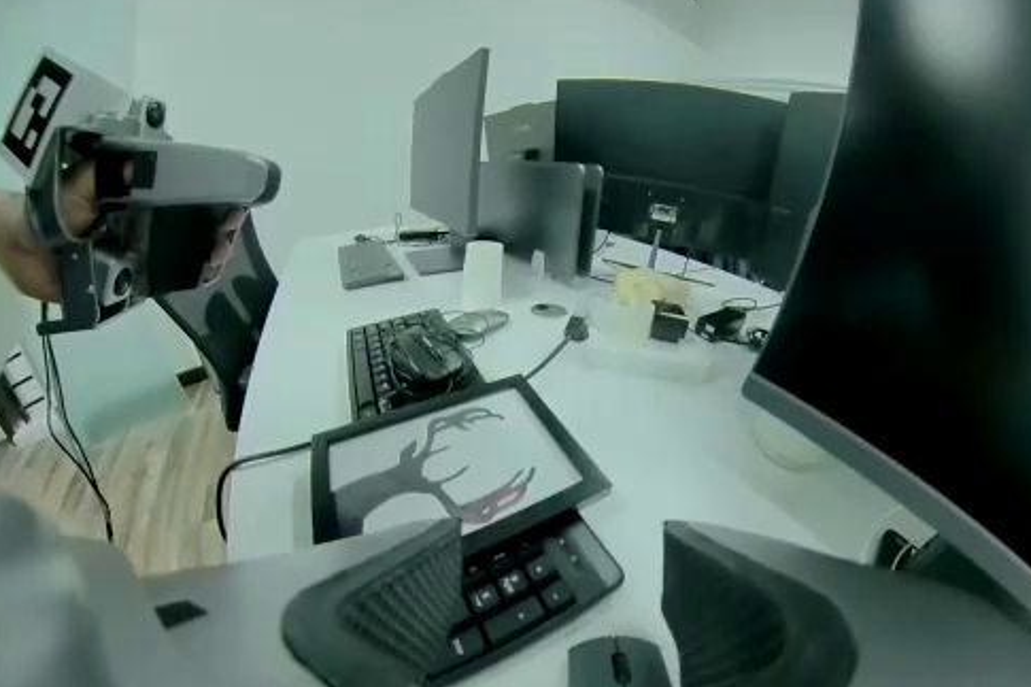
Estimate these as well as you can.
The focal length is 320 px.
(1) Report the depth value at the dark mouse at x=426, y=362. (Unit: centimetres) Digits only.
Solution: 30.9
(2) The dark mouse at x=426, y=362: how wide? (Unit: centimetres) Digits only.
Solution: 5.7
